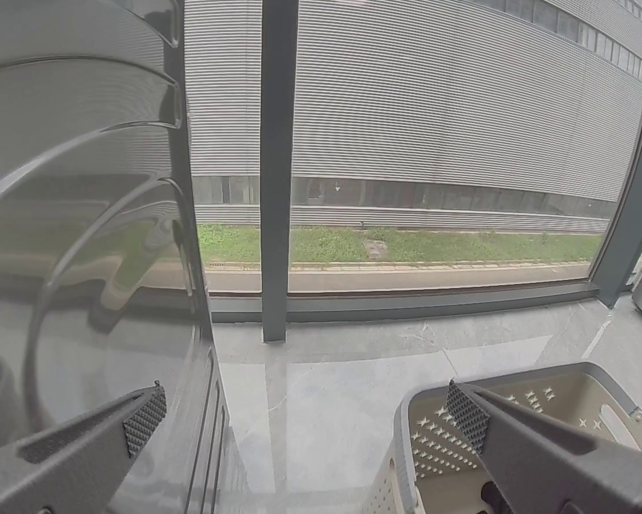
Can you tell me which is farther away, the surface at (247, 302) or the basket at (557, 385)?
Of the surface at (247, 302) and the basket at (557, 385), the one sitting further away is the surface at (247, 302).
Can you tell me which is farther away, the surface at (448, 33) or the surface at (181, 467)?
Of the surface at (448, 33) and the surface at (181, 467), the one sitting further away is the surface at (448, 33).
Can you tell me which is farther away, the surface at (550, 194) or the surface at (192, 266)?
Of the surface at (550, 194) and the surface at (192, 266), the one sitting further away is the surface at (550, 194).
